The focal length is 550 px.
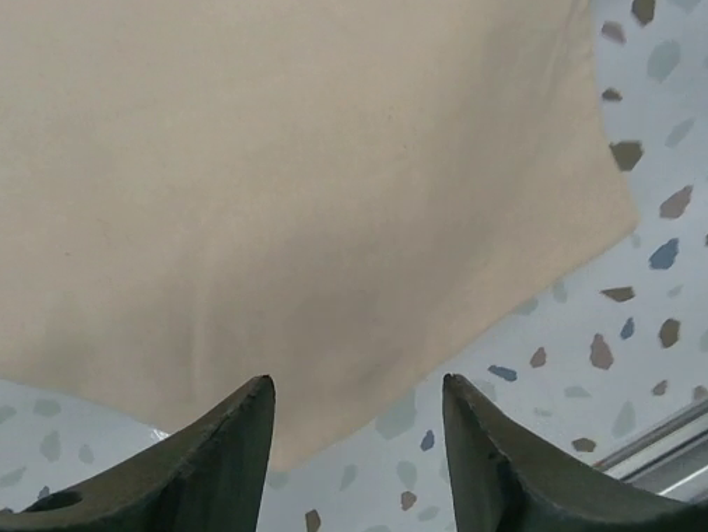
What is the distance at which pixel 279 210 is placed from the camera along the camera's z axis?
197mm

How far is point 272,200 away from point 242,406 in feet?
0.311

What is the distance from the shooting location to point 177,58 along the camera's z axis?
0.184 meters

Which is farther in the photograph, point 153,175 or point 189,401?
point 189,401

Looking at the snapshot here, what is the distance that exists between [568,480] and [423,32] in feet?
0.526

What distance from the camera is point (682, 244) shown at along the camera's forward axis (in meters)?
0.270

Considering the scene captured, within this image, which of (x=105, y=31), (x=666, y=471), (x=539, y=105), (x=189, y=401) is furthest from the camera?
(x=666, y=471)

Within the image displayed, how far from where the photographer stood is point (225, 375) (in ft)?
0.689

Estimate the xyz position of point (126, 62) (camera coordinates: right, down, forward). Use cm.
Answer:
(-7.4, -6.6, 18.5)

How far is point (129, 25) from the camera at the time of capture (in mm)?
184

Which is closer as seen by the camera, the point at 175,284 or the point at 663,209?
the point at 175,284

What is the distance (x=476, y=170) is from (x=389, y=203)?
0.043 m

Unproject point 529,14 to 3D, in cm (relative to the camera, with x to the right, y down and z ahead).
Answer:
(6.7, -9.5, 20.7)

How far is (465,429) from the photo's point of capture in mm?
111

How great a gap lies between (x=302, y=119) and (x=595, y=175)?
0.502 ft

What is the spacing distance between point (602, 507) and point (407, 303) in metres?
0.171

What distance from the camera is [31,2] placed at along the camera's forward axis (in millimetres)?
186

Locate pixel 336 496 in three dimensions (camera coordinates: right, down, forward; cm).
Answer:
(-0.9, 11.9, 27.7)

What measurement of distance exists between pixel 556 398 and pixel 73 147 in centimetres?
24.4

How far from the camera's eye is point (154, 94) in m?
0.185

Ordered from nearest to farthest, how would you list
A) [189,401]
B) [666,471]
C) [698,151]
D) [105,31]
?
[105,31] < [189,401] < [698,151] < [666,471]

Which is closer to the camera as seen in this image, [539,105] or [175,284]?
[175,284]

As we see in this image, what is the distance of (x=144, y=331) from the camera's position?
0.680 feet
